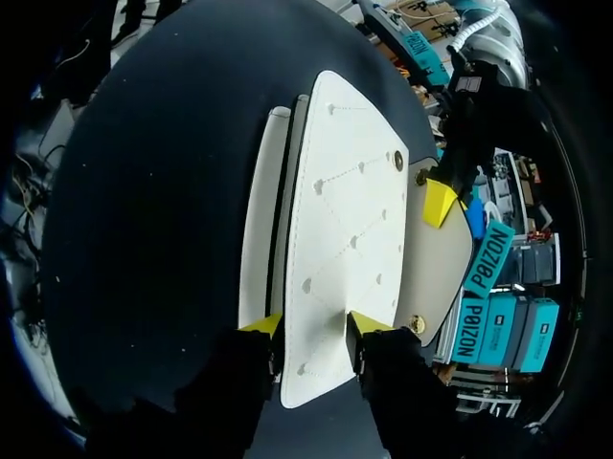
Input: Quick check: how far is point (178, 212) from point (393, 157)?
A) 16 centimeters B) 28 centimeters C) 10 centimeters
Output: A
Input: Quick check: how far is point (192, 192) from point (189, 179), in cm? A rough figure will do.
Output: 1 centimeter.
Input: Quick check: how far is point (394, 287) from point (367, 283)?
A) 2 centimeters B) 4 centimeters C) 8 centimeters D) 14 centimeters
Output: B
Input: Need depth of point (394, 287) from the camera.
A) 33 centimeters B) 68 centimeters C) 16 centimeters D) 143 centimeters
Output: C
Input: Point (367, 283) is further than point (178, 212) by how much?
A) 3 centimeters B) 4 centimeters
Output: A
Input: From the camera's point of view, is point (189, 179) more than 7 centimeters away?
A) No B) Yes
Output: B
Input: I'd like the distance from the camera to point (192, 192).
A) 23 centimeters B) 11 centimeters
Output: B
